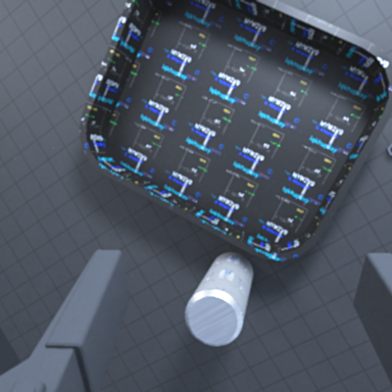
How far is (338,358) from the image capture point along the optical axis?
40.5 centimetres

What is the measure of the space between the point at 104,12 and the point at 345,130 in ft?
1.093

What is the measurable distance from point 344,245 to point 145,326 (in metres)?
0.285

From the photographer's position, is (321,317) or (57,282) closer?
(321,317)

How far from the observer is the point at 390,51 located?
0.358 metres

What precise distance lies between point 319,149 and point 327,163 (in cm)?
1.9

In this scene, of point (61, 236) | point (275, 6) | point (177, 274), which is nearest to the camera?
point (275, 6)

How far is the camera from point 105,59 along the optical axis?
380 millimetres

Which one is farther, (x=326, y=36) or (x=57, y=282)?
(x=57, y=282)

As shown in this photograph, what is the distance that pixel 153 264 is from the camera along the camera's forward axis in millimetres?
452

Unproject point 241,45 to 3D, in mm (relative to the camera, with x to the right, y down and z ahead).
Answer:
(54, -178, 393)

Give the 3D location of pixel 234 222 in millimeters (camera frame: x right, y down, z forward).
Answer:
(48, 33, 416)

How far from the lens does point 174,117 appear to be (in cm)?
42.1

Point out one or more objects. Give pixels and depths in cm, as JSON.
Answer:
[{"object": "can", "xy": [220, 300], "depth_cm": 29.4}, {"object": "bin", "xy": [238, 116], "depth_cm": 40.2}]

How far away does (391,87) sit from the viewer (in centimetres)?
31.3

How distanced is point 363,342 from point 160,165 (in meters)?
0.334

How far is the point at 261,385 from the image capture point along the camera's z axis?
0.433 meters

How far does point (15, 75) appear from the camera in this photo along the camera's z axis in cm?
47.2
